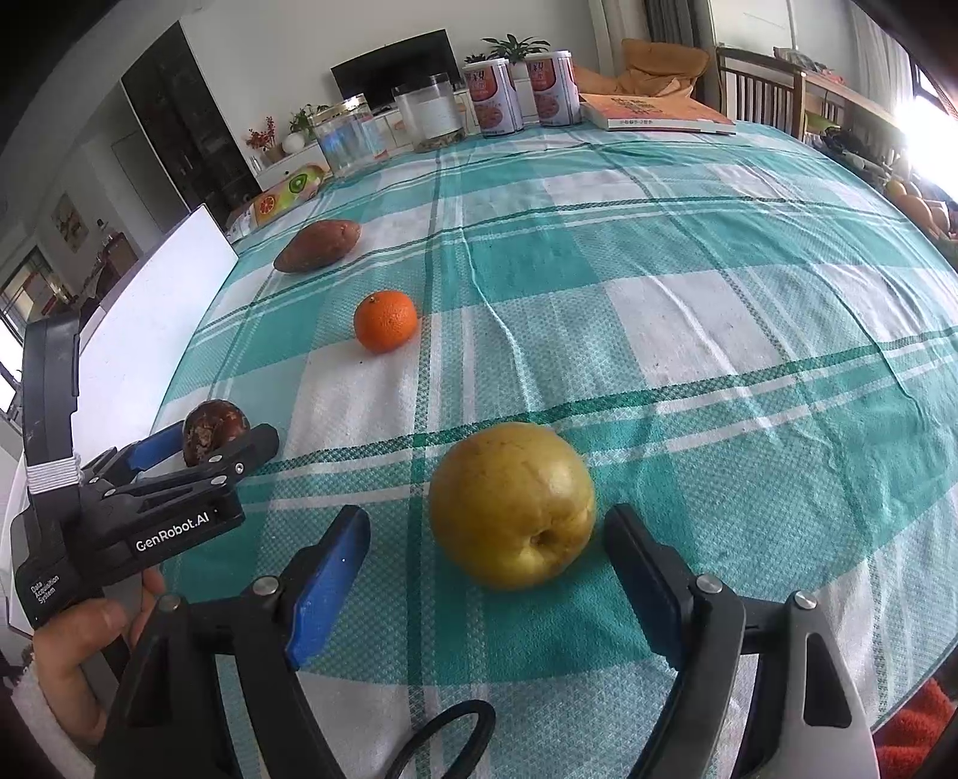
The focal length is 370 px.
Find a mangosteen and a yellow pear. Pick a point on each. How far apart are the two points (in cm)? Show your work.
Mangosteen: at (211, 429), depth ≈ 16.2 cm
Yellow pear: at (512, 505), depth ≈ 8.5 cm
Difference in the image plane ≈ 15.7 cm
Depth difference = 16.2 − 8.5 = 7.7 cm
Distance = √(difference in the image plane² + depth difference²) = √(15.7² + 7.7²) = 17.5 cm
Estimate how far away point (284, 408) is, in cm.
18.8
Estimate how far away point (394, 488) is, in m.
0.143
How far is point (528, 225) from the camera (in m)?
0.235
